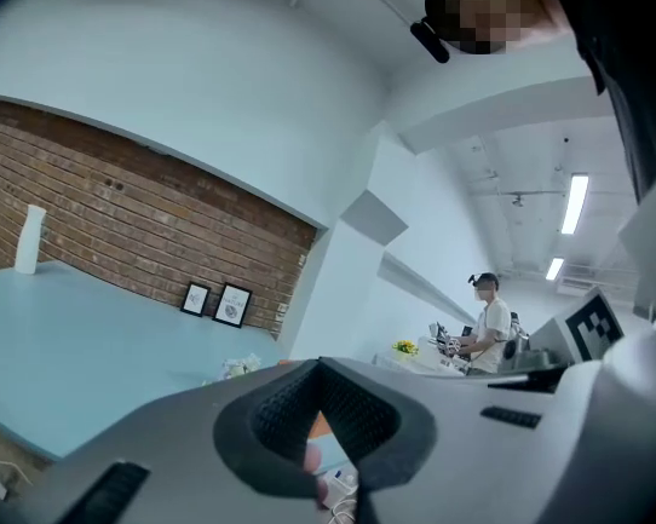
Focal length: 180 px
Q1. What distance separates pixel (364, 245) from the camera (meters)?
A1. The image puts pixel (364, 245) at a depth of 1.084 m.

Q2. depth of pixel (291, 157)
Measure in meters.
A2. From where the picture was taken, pixel (291, 157) is about 0.851 m away.

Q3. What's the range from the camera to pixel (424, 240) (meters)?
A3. The range from the camera to pixel (424, 240) is 1.572 m.

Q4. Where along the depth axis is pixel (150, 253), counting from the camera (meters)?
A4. Pixel (150, 253) is at a depth of 0.634 m.

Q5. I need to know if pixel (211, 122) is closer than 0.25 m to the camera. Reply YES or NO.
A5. NO.

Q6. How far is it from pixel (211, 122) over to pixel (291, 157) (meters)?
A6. The vector from pixel (211, 122) to pixel (291, 157) has a length of 0.419 m.

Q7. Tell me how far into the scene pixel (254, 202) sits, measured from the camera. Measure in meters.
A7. Pixel (254, 202) appears at a camera distance of 0.903 m.

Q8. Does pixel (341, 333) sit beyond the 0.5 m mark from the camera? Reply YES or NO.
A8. YES.

